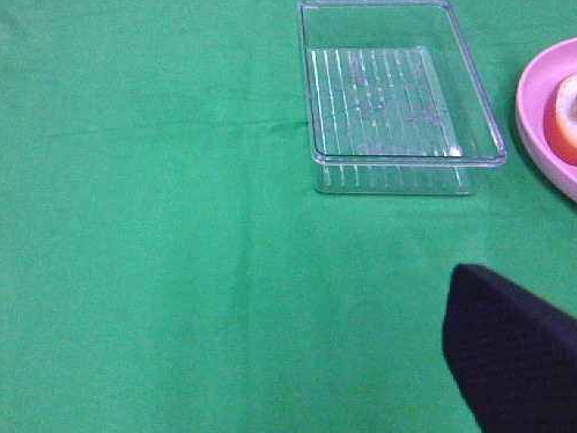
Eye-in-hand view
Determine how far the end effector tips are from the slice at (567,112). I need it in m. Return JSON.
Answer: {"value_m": 0.440}
